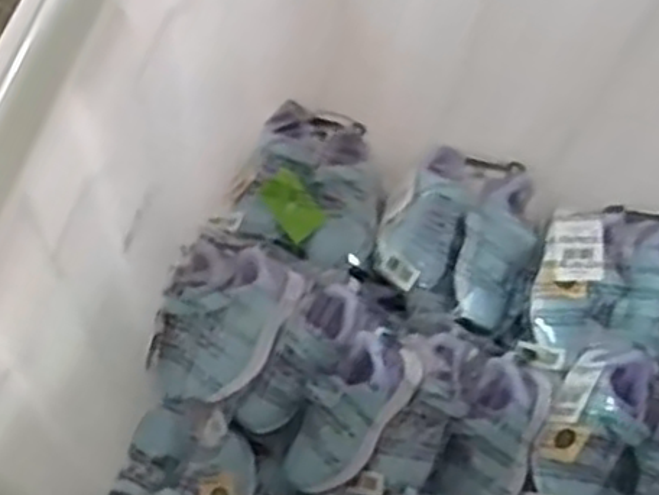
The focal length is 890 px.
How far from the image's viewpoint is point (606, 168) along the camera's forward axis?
3.564 ft

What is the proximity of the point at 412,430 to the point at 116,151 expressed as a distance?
17.39 inches

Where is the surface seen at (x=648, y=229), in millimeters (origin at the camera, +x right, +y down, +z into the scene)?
(359, -13, 1096)

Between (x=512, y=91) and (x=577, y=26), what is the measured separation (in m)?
0.112

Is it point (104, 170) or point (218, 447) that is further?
point (218, 447)

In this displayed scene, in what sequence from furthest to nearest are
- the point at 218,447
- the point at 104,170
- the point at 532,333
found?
the point at 532,333 → the point at 218,447 → the point at 104,170

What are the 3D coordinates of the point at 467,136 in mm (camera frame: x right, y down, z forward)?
(152, -122, 1088)

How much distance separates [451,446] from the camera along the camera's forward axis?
38.06 inches

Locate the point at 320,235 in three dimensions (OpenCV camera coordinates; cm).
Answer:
(-1.6, -1.0, 104.9)

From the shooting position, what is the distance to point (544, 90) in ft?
3.278

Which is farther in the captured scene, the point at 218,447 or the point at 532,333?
the point at 532,333

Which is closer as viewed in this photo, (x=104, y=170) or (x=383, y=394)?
(x=104, y=170)

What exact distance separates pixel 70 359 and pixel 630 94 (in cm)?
63.4

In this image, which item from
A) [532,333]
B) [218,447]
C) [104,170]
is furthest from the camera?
[532,333]

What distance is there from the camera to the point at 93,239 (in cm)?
71.2

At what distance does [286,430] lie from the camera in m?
0.973

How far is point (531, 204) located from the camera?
1.126 meters

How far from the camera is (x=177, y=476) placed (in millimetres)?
928

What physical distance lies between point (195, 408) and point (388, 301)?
0.870 feet

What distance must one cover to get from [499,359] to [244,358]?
0.280 metres

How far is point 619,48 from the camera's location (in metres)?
0.934

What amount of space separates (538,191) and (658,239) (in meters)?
0.143

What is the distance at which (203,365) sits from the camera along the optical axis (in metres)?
0.941
